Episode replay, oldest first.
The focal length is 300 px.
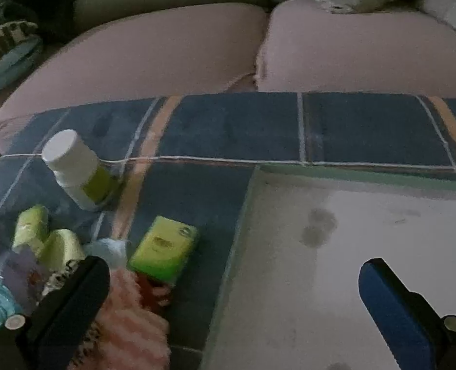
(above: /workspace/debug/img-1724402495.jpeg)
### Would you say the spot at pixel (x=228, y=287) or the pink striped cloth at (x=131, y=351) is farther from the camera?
spot at pixel (x=228, y=287)

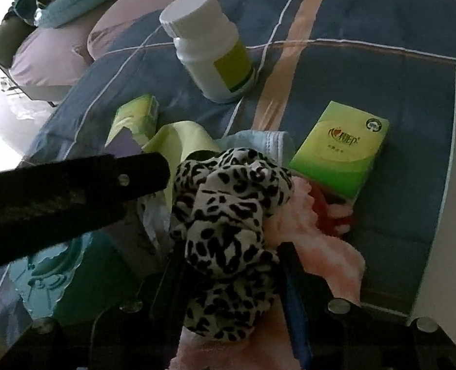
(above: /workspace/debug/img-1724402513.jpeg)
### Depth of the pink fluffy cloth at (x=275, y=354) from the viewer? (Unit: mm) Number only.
107

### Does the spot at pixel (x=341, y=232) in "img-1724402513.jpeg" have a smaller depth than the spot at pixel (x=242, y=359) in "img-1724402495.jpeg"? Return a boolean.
True

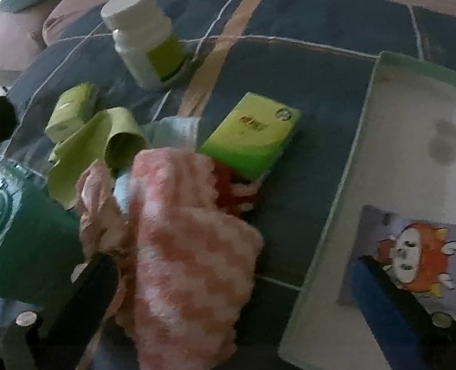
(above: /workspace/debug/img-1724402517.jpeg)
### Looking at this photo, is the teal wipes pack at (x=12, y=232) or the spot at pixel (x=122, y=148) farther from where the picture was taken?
spot at pixel (x=122, y=148)

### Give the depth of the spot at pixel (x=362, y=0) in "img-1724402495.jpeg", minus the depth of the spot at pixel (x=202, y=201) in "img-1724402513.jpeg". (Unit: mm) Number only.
458

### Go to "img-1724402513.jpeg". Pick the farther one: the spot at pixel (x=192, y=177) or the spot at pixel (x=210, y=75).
spot at pixel (x=210, y=75)

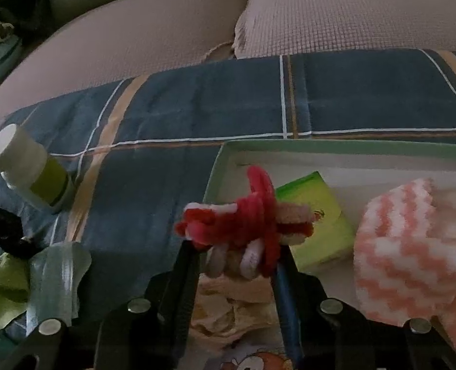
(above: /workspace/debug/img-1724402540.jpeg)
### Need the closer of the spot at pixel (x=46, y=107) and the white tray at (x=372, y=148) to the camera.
white tray at (x=372, y=148)

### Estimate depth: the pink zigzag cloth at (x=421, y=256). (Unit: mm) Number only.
123

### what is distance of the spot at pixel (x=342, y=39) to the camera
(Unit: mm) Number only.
360

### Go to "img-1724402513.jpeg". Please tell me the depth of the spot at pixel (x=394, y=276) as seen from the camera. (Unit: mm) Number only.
143

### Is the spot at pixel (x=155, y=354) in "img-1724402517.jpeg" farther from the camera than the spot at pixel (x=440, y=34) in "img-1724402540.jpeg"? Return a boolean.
False

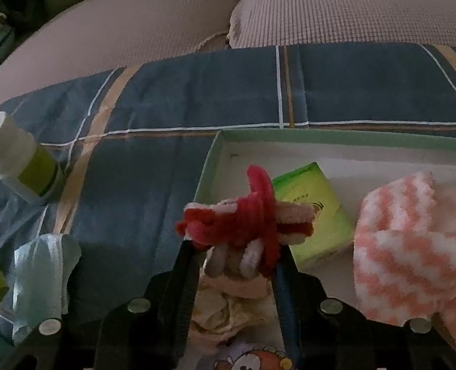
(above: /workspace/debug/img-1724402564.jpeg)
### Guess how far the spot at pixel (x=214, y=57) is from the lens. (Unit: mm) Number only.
344

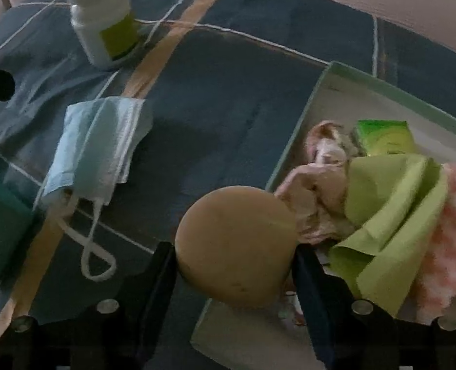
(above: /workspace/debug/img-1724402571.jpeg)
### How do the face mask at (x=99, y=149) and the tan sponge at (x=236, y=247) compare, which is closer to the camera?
tan sponge

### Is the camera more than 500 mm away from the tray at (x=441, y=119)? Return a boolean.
False

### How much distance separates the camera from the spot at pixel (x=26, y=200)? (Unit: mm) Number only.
201

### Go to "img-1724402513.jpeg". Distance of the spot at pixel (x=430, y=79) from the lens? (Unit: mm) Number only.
190

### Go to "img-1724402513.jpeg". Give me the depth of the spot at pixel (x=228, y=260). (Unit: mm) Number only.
97

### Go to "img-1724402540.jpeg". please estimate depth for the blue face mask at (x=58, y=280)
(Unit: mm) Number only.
212

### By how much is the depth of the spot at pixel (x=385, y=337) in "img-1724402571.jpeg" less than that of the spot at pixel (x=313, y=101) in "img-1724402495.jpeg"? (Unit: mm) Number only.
340

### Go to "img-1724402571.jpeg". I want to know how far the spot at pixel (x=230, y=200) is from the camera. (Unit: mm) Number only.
116

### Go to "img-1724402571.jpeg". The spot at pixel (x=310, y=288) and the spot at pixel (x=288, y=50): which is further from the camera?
spot at pixel (x=288, y=50)

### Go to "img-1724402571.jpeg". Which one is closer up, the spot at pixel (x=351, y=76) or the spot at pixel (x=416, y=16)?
spot at pixel (x=351, y=76)

